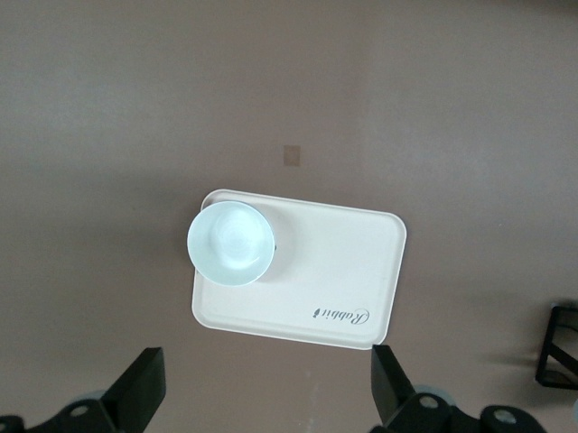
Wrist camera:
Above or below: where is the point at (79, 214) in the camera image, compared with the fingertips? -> Above
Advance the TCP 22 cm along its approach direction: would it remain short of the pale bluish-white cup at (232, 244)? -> Yes
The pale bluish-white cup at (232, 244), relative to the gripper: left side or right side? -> left
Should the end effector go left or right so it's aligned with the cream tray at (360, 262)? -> right
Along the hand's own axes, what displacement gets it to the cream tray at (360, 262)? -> Right by 11.5 cm, down by 3.4 cm and forward by 36.9 cm
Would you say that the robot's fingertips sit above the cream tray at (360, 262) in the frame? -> No
